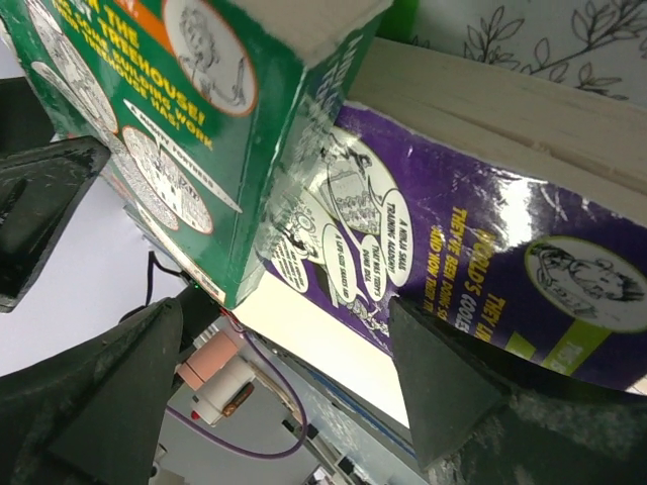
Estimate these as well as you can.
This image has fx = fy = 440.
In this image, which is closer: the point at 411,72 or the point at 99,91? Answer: The point at 411,72.
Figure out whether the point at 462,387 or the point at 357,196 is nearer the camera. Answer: The point at 462,387.
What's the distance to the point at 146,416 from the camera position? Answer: 101 mm.
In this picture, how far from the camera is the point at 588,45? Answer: 80 mm.
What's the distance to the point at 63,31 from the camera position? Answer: 119 mm.
